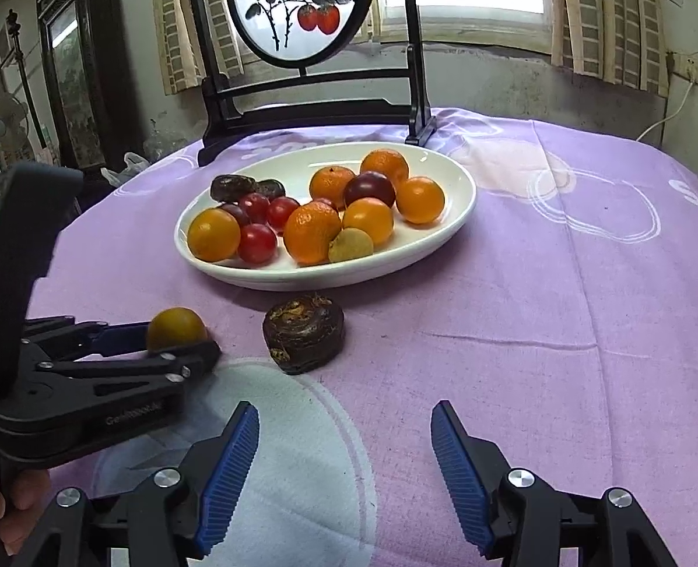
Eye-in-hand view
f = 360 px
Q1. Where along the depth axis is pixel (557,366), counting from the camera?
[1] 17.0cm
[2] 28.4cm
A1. [1]

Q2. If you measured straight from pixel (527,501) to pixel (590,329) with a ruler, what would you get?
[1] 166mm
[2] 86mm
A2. [1]

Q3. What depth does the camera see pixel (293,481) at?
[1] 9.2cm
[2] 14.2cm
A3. [2]

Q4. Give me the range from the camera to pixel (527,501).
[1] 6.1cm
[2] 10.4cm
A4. [1]

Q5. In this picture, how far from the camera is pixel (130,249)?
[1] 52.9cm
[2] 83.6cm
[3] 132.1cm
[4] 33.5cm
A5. [4]

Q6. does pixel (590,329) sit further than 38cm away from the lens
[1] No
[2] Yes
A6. [1]

